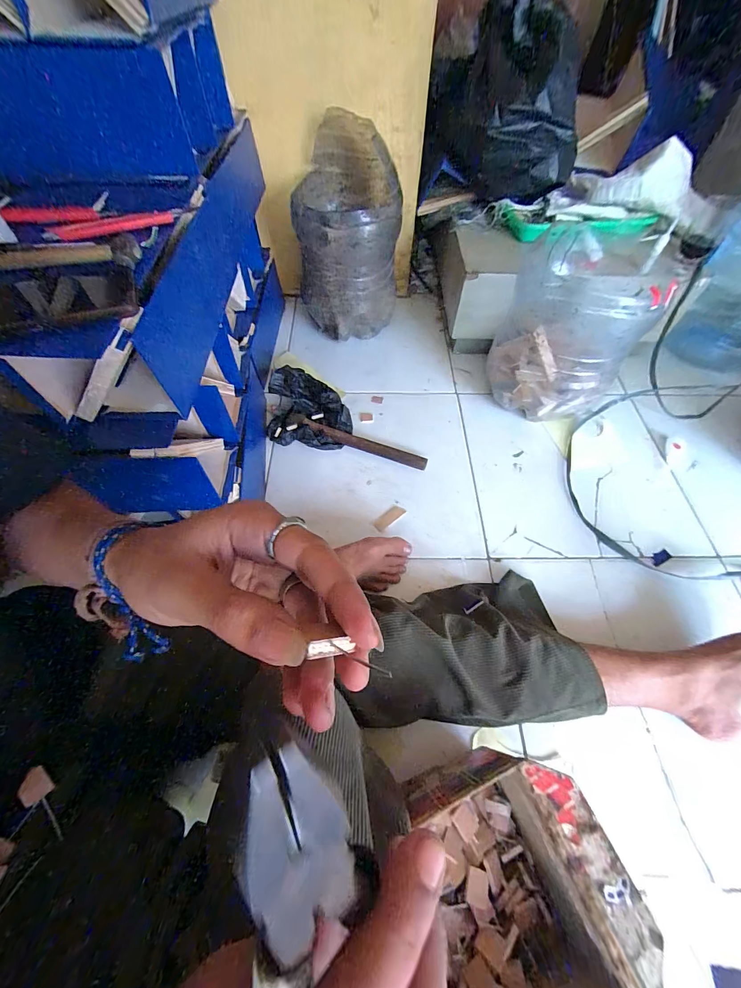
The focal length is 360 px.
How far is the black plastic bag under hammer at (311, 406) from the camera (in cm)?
72.5
